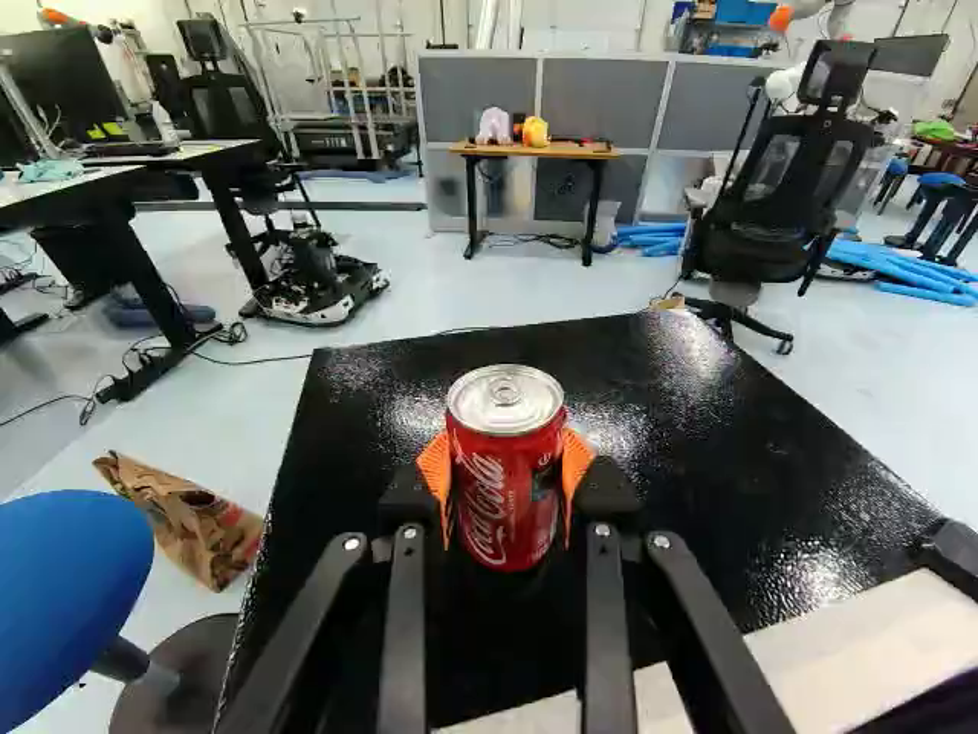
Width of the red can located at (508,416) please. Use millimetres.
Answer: 48
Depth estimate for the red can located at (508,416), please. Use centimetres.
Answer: 15.9
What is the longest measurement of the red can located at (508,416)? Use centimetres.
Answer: 11.2
